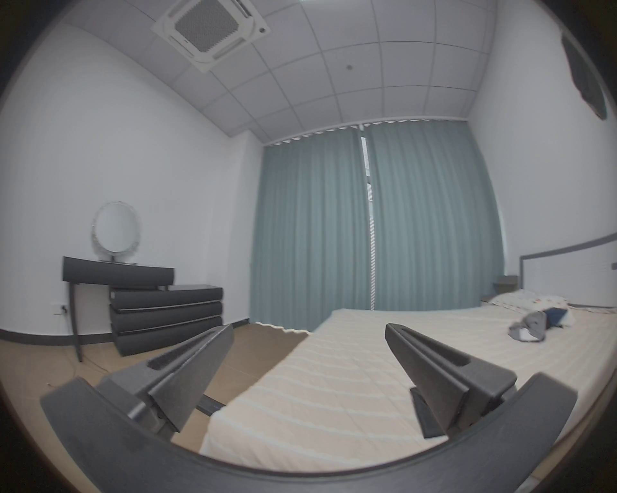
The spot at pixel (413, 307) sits 157 centimeters from the camera.
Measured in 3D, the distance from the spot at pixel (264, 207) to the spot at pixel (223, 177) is 77 centimeters.
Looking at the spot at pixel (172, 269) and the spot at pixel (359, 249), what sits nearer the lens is the spot at pixel (172, 269).
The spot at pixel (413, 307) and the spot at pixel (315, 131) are 274 centimeters apart.
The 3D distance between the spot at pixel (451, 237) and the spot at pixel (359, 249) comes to 109 centimeters.
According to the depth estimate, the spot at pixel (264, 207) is 240 centimeters from the camera.
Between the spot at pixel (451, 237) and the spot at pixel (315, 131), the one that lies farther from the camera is the spot at pixel (315, 131).
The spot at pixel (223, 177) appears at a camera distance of 218 centimeters.
